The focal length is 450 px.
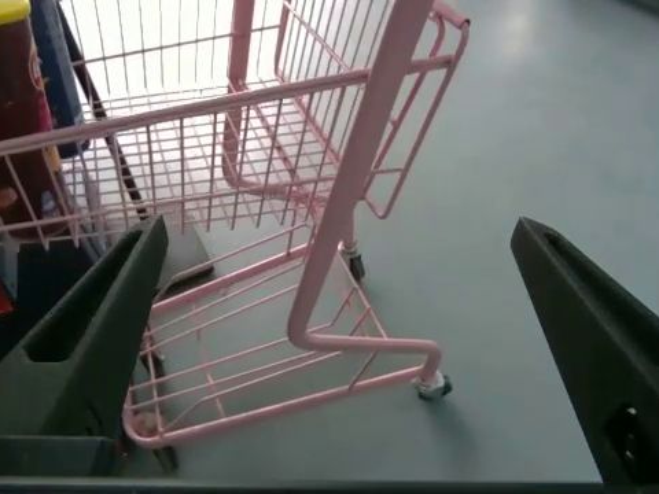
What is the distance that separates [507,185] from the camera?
145.7 centimetres

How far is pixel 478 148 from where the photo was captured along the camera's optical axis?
156.9 centimetres

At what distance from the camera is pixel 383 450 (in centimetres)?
92.5

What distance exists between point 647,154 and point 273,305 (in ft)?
4.59

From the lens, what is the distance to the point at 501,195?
1.43 meters

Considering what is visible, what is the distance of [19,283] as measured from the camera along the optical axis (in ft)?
2.00

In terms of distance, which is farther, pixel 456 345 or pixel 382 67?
pixel 456 345

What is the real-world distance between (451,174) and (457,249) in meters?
0.31

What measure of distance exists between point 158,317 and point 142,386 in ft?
0.72

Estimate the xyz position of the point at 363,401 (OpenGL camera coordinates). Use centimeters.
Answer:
(7.0, -33.9, -98.7)

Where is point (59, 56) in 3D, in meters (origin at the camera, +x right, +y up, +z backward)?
(-0.277, 0.195, -0.444)

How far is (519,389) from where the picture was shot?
1.03 meters

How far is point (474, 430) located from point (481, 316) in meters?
0.29

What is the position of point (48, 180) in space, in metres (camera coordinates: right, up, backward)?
(-0.245, 0.058, -0.377)

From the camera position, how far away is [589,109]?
1.77 metres

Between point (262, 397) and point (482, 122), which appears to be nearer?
point (262, 397)

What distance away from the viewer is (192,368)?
969mm

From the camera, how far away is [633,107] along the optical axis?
1.79 m

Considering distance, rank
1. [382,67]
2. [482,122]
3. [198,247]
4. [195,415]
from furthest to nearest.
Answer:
1. [482,122]
2. [198,247]
3. [195,415]
4. [382,67]

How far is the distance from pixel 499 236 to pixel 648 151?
748mm

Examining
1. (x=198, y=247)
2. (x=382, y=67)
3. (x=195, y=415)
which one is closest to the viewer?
(x=382, y=67)

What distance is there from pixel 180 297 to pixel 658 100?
193.1 cm

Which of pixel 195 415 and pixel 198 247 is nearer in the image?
pixel 195 415
